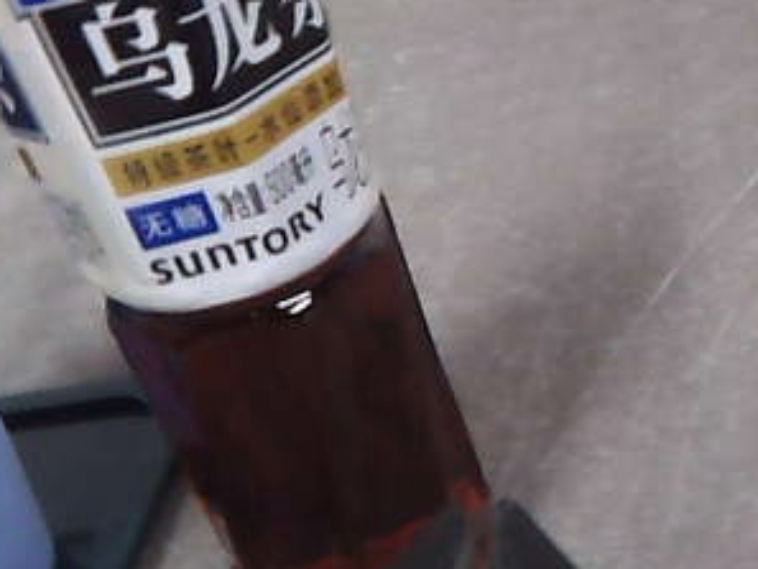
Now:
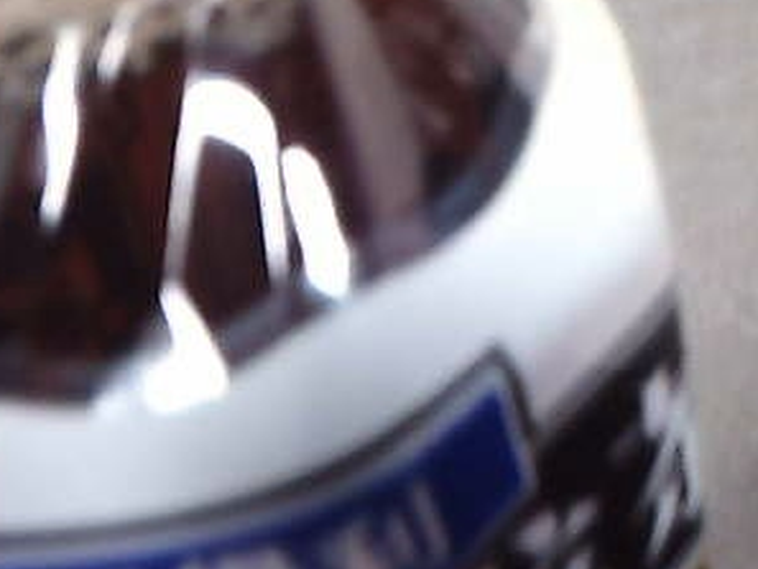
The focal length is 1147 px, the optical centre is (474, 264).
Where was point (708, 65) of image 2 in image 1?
[502, 98]
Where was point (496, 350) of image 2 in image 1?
out of view
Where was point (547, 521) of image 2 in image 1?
out of view
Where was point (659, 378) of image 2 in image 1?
out of view
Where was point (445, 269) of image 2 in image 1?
out of view
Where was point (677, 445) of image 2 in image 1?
out of view
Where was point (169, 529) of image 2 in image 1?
out of view
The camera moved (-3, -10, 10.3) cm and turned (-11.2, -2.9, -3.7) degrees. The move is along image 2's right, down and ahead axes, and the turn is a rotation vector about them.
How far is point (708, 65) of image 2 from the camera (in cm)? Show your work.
In image 1: (502, 98)
Lens distortion: small
Corrected for the turn = (502, 98) rotated by (11.2, 2.9, 3.7) degrees = (582, -137)
Disparity in y = -137 - 65 = -202 px
Pixels from centre = -137 - 264 = -401 px
Depth = (focal length × move down - pixels from centre × move ahead) / disparity = (1147 × (-10) - (-401) × 10.3) / (-202) = (-11470 - (-4130.3)) / (-202) = -7339.7 / (-202) = 36.3 cm
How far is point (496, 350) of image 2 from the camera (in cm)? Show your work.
In image 1: out of view, so can't triangulate
Depth by eye ≈ 6.1 cm
